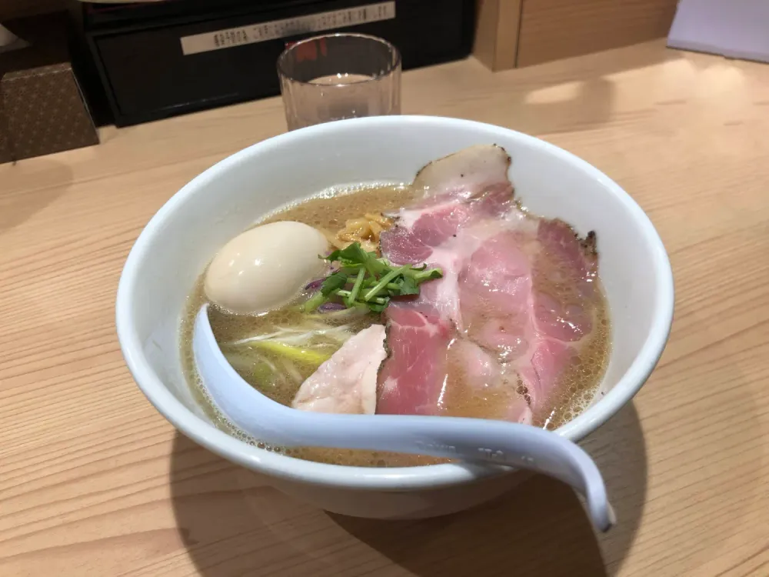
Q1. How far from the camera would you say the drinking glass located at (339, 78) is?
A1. The distance from the camera to the drinking glass located at (339, 78) comes out to 0.505 meters.

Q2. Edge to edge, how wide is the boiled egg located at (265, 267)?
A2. The breadth of the boiled egg located at (265, 267) is about 0.035 meters.

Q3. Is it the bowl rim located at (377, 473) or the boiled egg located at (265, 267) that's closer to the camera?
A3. Between the bowl rim located at (377, 473) and the boiled egg located at (265, 267), the one that comes first in depth is the bowl rim.

